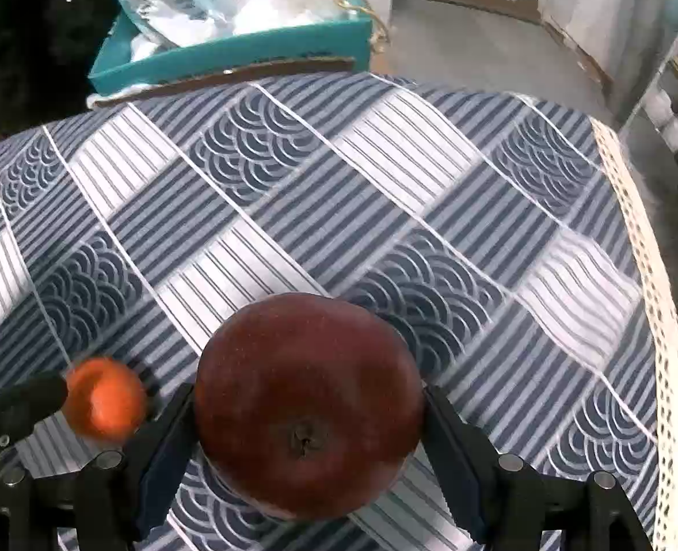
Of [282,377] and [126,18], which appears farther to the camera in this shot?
[126,18]

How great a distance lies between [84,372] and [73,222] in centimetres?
13.3

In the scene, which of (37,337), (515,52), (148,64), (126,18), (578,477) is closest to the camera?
(578,477)

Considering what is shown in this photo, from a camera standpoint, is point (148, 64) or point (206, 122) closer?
point (206, 122)

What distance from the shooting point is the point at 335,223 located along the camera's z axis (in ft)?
0.69

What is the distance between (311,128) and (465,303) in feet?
0.49

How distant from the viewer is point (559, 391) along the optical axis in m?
0.17

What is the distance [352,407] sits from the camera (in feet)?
0.29

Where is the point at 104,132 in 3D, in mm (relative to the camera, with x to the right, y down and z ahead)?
(-181, -118, 220)

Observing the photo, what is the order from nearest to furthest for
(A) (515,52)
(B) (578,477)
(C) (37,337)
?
(B) (578,477) < (C) (37,337) < (A) (515,52)

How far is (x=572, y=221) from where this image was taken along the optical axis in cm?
20.5

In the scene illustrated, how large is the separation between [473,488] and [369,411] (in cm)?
3.5

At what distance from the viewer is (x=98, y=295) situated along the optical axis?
18.9 cm

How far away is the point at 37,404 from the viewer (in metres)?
0.09

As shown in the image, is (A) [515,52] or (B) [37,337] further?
(A) [515,52]

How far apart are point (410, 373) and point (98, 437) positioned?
0.14 metres

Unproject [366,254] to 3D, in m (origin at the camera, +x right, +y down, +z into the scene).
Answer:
(0.016, -0.012, 0.205)

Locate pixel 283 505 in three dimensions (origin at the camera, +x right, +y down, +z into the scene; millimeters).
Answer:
(-15, 66, 86)

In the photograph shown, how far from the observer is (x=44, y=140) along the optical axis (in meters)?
0.22

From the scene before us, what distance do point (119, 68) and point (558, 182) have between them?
0.46 metres

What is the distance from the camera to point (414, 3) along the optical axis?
43.93 inches

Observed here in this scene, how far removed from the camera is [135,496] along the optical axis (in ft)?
0.19

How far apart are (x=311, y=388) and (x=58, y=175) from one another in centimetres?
28.1
